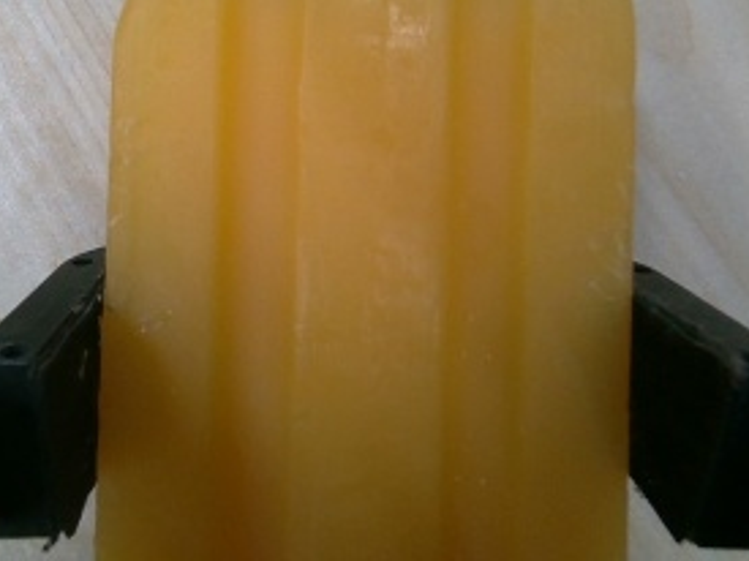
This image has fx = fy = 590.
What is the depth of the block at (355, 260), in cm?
7.6
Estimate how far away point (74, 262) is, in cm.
9.4
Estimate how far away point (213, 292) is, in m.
0.075
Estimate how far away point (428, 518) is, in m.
0.074
